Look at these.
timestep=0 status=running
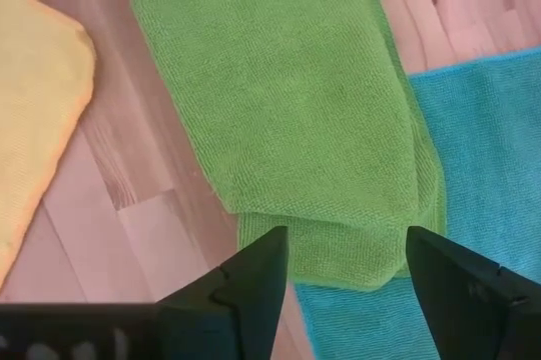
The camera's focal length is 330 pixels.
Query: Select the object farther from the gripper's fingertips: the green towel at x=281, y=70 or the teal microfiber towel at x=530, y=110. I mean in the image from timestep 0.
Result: teal microfiber towel
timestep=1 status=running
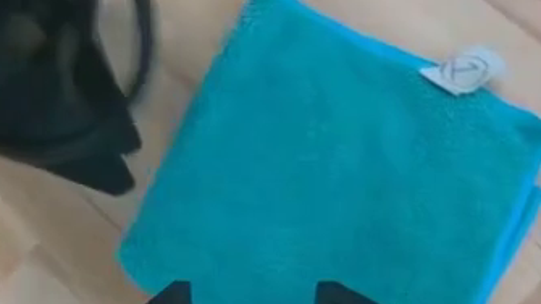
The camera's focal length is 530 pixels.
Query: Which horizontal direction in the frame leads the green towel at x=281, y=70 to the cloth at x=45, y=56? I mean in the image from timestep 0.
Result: left
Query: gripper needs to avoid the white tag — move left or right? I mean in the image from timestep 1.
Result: left
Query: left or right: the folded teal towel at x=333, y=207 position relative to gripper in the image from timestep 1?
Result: right
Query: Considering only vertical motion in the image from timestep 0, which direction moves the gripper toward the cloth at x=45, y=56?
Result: up
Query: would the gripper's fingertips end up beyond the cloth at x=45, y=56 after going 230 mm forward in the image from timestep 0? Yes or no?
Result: Yes
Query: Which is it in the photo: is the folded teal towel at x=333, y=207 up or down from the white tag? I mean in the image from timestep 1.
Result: down
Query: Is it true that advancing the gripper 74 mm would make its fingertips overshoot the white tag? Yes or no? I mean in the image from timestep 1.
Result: No
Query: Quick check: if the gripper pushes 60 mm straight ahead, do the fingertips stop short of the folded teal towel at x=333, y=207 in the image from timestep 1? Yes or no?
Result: Yes
